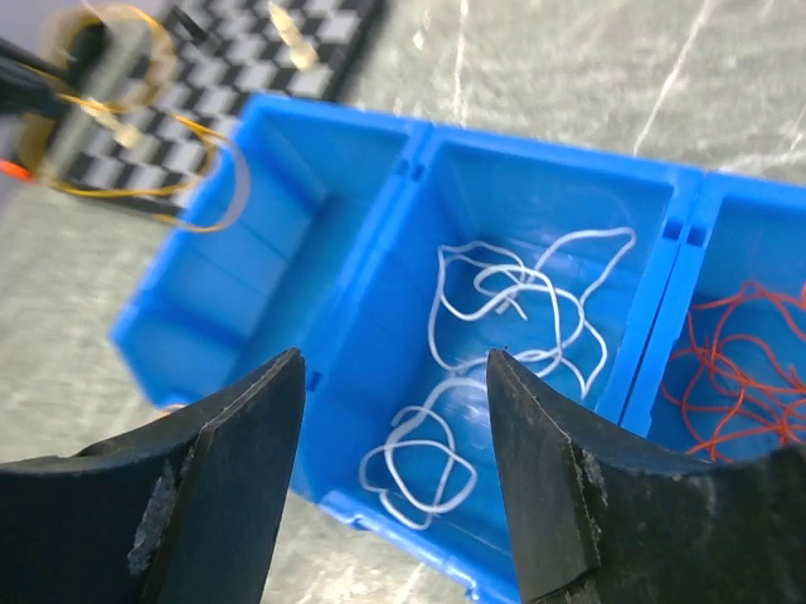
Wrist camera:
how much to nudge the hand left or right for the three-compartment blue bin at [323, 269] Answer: 7.3 centimetres left.
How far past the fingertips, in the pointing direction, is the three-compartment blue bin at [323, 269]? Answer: Approx. 21.0 centimetres.
